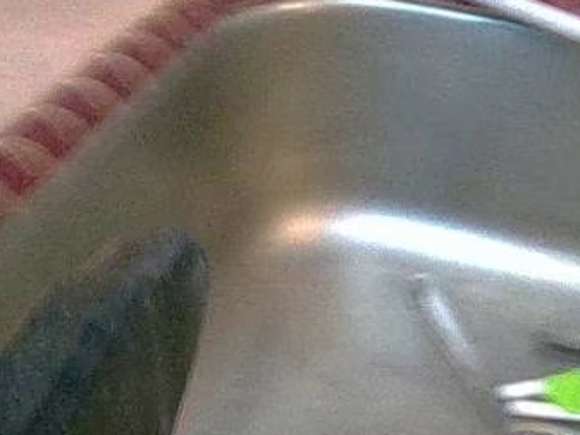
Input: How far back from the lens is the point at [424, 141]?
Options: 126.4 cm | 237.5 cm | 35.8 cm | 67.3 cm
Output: 35.8 cm
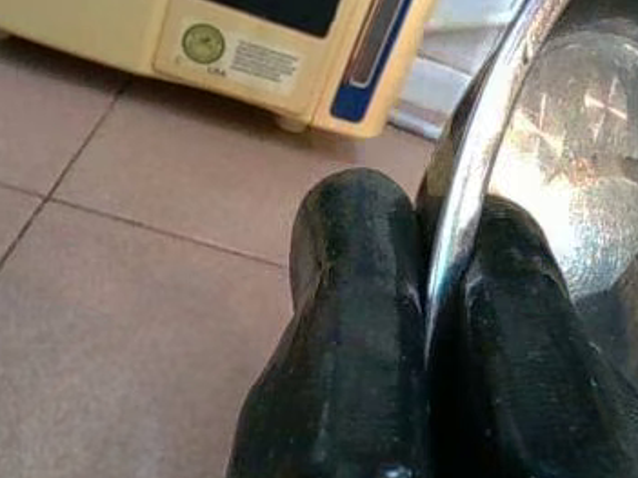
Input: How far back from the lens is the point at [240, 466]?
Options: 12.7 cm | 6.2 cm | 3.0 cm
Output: 6.2 cm
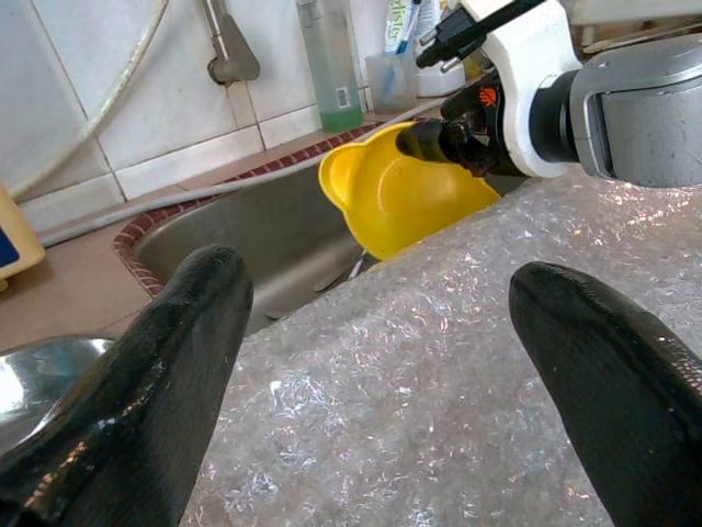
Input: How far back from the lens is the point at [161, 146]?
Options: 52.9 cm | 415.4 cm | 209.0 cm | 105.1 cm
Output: 52.9 cm
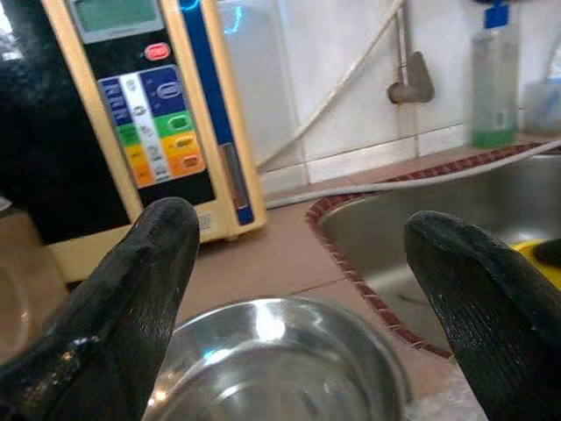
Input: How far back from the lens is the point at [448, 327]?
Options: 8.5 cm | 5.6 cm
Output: 8.5 cm
